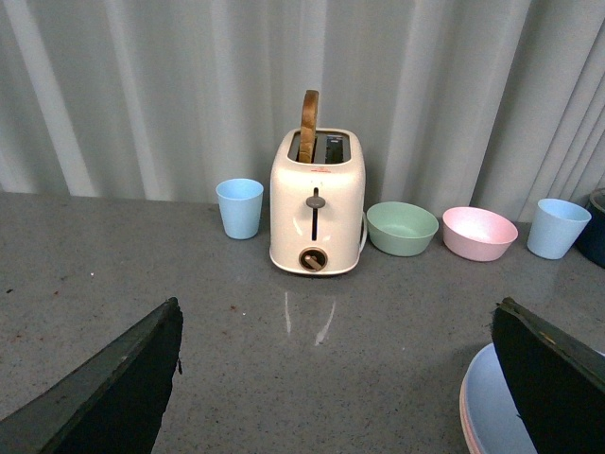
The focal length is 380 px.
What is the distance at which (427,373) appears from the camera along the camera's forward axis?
423 millimetres

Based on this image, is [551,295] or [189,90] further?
[189,90]

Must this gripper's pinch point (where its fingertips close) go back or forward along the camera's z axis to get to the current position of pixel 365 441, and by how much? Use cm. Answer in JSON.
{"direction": "forward", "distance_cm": 25.2}

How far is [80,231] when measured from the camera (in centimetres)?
65.4

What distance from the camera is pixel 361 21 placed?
1.944 feet

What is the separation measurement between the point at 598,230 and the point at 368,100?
43.4cm

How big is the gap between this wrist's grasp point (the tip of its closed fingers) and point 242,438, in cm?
31.2

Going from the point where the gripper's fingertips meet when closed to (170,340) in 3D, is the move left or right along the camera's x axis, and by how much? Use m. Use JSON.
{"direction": "left", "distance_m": 0.041}

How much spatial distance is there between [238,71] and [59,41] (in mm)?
299

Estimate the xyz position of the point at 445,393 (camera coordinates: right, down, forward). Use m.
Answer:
(0.154, 0.173, 0.401)

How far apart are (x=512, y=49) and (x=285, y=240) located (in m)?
0.444

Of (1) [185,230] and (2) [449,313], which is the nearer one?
(2) [449,313]

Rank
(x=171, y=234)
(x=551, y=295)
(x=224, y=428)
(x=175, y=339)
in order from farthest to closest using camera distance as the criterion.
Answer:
(x=171, y=234)
(x=551, y=295)
(x=224, y=428)
(x=175, y=339)

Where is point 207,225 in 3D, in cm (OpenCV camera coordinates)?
(-17.1, -1.3, 68.4)

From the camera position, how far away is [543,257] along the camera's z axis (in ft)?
2.064

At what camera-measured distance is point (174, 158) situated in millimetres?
727

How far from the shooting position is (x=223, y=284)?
21.44 inches

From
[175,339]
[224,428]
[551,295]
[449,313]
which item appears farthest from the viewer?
[551,295]

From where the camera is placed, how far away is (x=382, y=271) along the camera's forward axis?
584 mm

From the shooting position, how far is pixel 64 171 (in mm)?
735

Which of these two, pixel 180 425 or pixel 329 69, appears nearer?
pixel 180 425

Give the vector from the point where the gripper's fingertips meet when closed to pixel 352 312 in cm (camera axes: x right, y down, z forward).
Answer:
(5.8, 8.5, 40.2)

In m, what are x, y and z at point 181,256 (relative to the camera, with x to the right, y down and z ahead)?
(-0.190, 0.038, 0.598)

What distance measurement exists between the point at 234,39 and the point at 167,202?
339 mm

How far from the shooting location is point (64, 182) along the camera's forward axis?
77.4cm

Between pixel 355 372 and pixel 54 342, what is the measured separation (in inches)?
14.01

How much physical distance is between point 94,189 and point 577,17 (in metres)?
0.865
